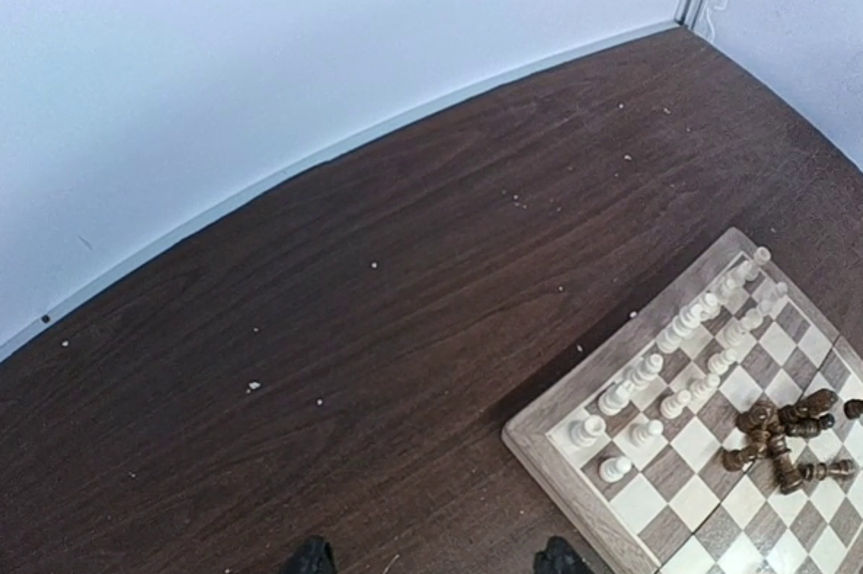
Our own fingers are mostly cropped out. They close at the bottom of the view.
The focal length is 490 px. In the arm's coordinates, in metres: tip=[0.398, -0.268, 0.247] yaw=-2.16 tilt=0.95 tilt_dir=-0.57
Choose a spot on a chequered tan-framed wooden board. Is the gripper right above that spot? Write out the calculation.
Chequered tan-framed wooden board: at (684, 529)
Going straight down, the gripper lands at: (443, 565)
Error right in the image ≈ 0.160 m
Error up in the image ≈ 0.011 m
Image right, in the arm's axes = (cos(yaw), sin(yaw)) = (cos(-2.16), sin(-2.16)) = (-0.556, -0.831)
Image up, in the arm's axes = (-sin(yaw), cos(yaw)) = (0.831, -0.556)
Move = error right * image right + error up * image up = 0.160 * (-0.556, -0.831) + 0.011 * (0.831, -0.556) = (-0.080, -0.139) m
Target = tip + move = (0.398, -0.268) + (-0.080, -0.139) = (0.318, -0.407) m
Length of the move = sqrt((-0.080)^2 + (-0.139)^2) = 0.160 m
Lined up (within 0.02 m)? 0.160 >= 0.02, so no
